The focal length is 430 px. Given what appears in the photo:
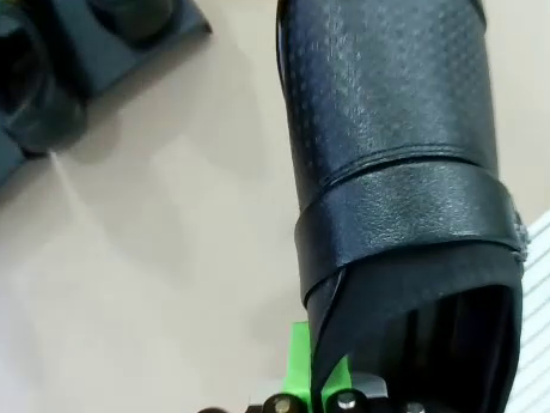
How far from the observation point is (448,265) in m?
0.099

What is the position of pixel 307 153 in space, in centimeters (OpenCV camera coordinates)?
(0.9, -1.5, 12.4)

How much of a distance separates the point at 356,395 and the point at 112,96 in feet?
1.424

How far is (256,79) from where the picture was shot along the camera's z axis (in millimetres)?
442

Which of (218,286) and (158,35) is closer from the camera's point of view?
(158,35)

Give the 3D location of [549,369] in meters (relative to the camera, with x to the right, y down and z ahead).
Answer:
(0.395, 0.234, 0.509)

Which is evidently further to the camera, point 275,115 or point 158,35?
point 275,115

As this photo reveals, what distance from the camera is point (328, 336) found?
0.366ft

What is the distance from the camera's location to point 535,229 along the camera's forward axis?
0.533 metres

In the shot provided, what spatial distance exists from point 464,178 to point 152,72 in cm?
41.6

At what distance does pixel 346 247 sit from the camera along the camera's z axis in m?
0.108

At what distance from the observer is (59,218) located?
0.440 m

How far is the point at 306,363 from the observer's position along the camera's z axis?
127mm

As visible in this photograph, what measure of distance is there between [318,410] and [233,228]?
0.318 meters

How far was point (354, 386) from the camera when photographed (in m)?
0.120

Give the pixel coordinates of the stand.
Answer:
(178,24)

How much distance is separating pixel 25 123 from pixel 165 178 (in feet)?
0.551
